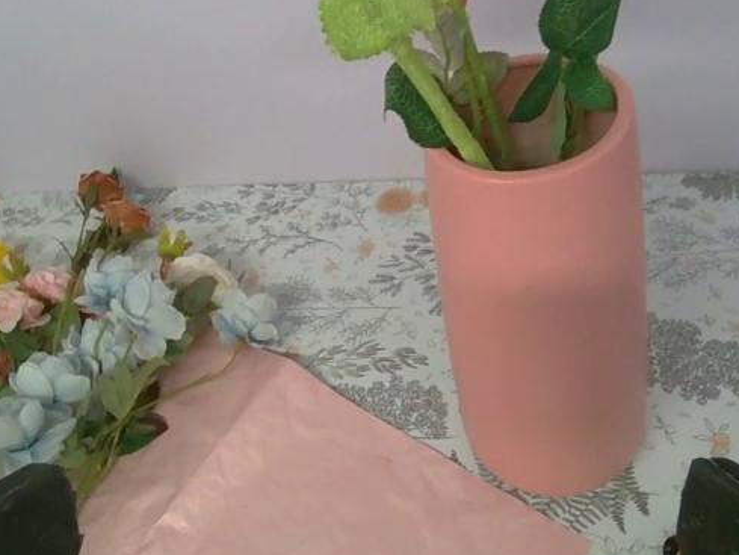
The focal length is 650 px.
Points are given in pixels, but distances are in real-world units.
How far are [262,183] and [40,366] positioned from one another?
0.32m

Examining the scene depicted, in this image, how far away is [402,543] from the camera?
1.448 feet

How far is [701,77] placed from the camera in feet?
1.74

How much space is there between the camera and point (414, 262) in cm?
60.7

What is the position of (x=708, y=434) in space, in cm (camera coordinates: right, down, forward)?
(23.0, 10.7, 44.0)

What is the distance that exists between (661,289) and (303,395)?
30.3 centimetres

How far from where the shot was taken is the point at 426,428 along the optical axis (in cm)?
49.5

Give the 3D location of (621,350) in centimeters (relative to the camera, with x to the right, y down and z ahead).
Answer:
(12.8, 3.7, 32.9)

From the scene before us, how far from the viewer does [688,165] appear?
1.960ft

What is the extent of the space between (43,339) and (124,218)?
0.15 m

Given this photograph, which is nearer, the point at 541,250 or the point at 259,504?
the point at 541,250

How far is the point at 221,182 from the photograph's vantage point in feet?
2.49

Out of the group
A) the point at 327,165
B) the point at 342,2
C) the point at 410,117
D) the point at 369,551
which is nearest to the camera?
the point at 342,2

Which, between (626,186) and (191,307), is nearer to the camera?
(626,186)

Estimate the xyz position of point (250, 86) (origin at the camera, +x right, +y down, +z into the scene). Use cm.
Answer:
(-11.9, -19.0, 64.2)

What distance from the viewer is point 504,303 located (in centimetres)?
30.1

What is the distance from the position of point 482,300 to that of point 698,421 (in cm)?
23.7

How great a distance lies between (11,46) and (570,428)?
25.99 inches

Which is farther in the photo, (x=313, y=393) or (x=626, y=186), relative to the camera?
(x=313, y=393)

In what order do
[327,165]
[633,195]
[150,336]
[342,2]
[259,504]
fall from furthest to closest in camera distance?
1. [327,165]
2. [150,336]
3. [259,504]
4. [633,195]
5. [342,2]

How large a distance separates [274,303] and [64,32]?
0.36 m

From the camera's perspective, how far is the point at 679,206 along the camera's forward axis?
0.57 meters

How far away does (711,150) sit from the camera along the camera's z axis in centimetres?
57.9
